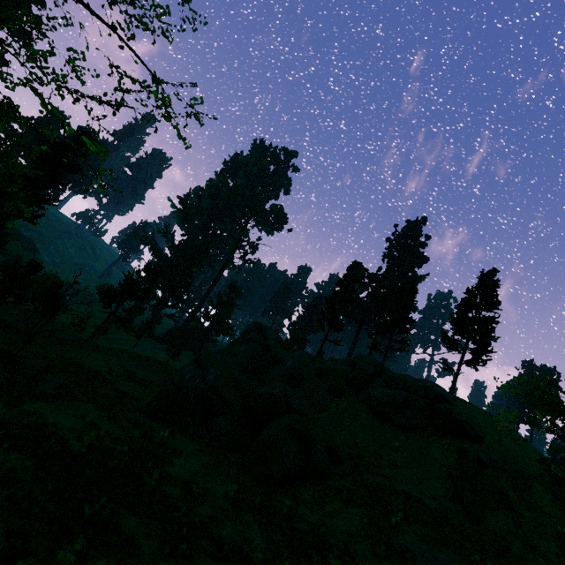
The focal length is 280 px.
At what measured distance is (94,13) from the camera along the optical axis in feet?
27.7

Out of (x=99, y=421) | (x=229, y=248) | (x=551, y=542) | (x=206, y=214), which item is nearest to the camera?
(x=99, y=421)

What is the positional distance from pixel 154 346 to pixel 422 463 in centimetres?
4393

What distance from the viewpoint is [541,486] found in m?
18.4

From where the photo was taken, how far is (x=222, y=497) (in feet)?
37.2

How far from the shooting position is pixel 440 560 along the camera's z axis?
35.2 ft

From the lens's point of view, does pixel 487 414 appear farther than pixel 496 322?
No

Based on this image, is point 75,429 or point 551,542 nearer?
point 75,429

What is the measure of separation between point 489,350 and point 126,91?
34389mm

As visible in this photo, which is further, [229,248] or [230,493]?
[229,248]

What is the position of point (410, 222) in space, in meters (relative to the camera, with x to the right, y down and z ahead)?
(28.62, -13.47, 62.94)

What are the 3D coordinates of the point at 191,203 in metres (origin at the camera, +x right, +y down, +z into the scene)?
(-23.67, -20.47, 73.19)

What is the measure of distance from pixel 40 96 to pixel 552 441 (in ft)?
319

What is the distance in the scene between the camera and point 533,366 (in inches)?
2776

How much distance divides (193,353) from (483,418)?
44.7 meters

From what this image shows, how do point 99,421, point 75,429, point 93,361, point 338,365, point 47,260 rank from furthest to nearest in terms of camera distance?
point 47,260 > point 338,365 > point 93,361 > point 99,421 > point 75,429

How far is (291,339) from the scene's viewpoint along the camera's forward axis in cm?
4975

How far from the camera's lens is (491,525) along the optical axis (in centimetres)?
1556

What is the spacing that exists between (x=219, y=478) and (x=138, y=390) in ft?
40.4

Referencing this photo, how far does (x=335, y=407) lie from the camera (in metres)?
25.7

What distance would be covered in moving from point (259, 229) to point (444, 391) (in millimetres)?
57097

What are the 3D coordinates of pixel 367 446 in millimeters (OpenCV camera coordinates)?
(6239, 11992, 20688)

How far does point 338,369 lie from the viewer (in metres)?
28.8
